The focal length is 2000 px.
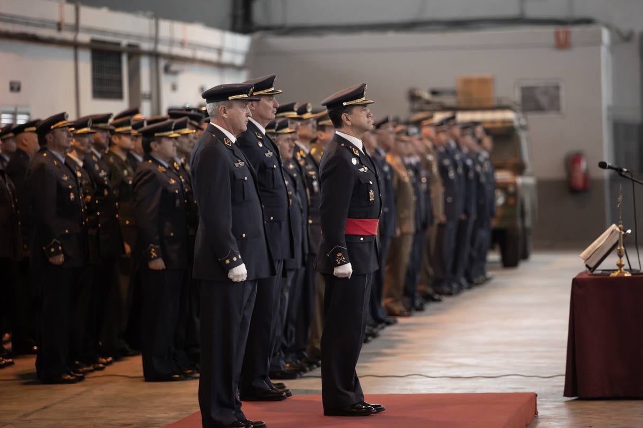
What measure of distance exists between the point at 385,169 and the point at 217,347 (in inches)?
343

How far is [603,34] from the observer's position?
34.2 metres

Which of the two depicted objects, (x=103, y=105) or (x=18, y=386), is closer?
(x=18, y=386)

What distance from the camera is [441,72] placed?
35523mm

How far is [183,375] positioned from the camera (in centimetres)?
1421

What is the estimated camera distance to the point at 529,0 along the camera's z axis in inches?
1456

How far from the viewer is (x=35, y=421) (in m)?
11.9

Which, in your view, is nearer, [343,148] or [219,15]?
[343,148]

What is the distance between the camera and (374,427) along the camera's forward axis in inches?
396

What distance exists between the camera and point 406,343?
16.9 meters

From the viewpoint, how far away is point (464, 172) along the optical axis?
23.7m

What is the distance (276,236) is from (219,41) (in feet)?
67.4

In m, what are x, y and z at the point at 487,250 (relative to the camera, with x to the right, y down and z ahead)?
(2.17, 0.47, 26.07)

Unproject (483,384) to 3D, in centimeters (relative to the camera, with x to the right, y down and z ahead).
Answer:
(108, 114, 1338)

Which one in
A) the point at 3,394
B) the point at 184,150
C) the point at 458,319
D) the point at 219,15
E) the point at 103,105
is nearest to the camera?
the point at 3,394

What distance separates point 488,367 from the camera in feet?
48.1

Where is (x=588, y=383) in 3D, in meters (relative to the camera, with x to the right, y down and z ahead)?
(1.61, 1.02, 12.04)

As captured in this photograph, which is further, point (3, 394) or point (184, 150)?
point (184, 150)

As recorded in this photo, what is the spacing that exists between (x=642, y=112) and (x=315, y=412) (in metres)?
26.3

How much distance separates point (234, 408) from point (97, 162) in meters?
5.87

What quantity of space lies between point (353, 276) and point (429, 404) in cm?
90

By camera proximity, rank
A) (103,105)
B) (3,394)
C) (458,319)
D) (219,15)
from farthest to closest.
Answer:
(219,15) > (103,105) > (458,319) > (3,394)

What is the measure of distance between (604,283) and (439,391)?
5.13 ft
